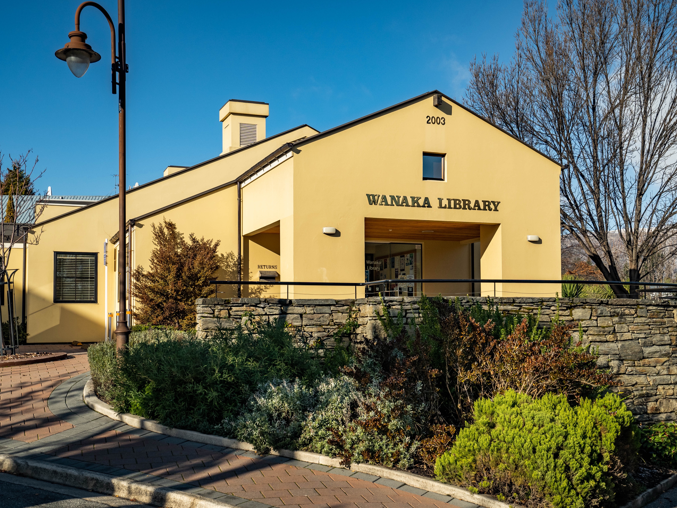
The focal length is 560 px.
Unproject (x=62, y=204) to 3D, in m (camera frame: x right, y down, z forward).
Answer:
(-11.27, -2.01, 22.97)

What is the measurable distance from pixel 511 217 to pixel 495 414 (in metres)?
10.4

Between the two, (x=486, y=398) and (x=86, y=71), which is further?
(x=86, y=71)

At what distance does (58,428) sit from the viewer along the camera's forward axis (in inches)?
292

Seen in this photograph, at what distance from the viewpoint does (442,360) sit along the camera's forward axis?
7.25 m

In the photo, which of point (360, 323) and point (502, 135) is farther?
point (502, 135)

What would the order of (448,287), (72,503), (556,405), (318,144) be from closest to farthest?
(72,503) → (556,405) → (318,144) → (448,287)

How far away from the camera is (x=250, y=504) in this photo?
4.99 m

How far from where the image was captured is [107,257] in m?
18.9

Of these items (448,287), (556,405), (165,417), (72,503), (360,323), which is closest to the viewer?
(72,503)

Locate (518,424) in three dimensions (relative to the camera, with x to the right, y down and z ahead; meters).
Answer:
(1.81, 1.72, 5.69)

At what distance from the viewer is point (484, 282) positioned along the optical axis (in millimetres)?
13772

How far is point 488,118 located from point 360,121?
9.91 m

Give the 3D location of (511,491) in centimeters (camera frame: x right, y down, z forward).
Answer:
(170, 233, 554)

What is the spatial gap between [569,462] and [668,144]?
1721 centimetres

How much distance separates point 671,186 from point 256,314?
15697 mm

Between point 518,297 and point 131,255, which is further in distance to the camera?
point 131,255

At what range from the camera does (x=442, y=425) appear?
6.41 meters

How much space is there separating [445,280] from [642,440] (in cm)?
395

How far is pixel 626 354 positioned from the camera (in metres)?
11.4

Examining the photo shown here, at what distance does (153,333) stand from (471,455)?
7748 millimetres

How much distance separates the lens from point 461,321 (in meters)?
6.83

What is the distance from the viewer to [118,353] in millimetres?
8697
